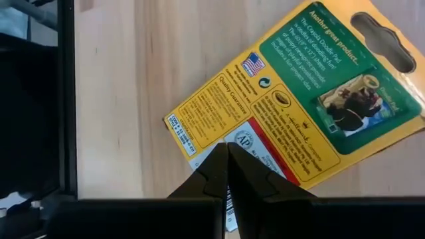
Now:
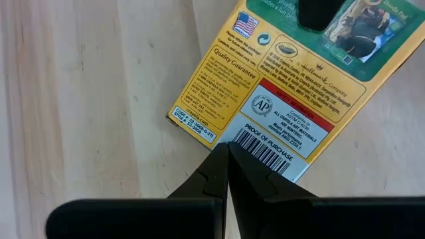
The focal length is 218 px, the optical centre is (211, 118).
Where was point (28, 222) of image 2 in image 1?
hidden
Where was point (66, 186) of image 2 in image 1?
hidden
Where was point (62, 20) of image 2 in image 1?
[210, 49]
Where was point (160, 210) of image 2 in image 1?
on the gripper
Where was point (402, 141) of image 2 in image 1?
out of view
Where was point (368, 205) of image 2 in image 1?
on the gripper
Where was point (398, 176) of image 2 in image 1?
out of view
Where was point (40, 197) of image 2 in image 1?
hidden
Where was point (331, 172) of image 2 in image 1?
out of view
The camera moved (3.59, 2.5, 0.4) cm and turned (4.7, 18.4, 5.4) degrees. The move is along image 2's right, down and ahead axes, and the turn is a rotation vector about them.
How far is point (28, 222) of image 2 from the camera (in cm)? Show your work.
Same point in image 1: hidden, so can't triangulate
Depth by eye ≈ 10.5 cm
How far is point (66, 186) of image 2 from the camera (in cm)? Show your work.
Same point in image 1: hidden, so can't triangulate
Depth by eye ≈ 10.5 cm
